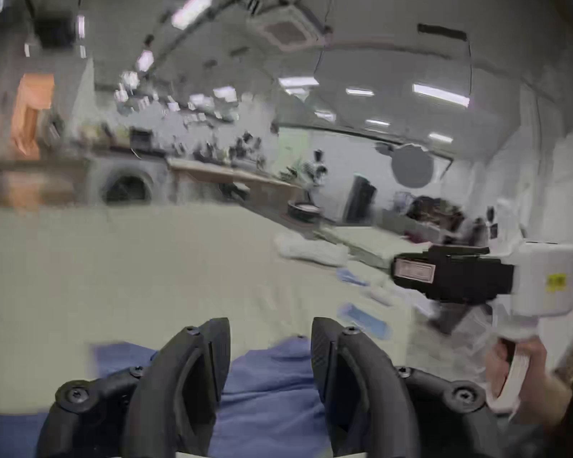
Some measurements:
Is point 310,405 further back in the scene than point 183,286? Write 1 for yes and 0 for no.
0
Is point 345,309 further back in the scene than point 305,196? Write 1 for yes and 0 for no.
0
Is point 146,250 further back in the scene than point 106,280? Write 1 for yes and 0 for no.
1
